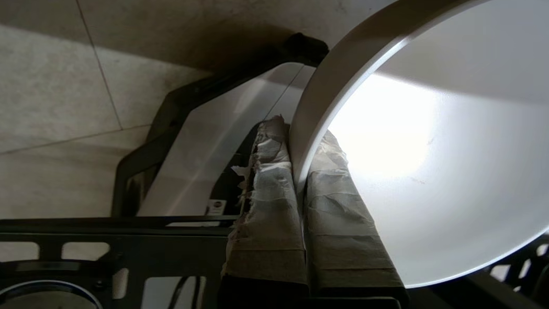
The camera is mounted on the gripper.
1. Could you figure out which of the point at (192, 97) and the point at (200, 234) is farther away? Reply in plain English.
Seen from the camera, of the point at (192, 97) and the point at (200, 234) the further one is the point at (192, 97).
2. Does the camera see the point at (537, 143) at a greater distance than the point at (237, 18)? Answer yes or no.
no
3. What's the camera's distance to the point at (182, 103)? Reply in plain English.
From where the picture was taken, the point at (182, 103) is about 479 mm away.
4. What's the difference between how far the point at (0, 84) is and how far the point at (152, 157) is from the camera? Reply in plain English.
The point at (0, 84) is more remote from the camera than the point at (152, 157) by 83 mm.
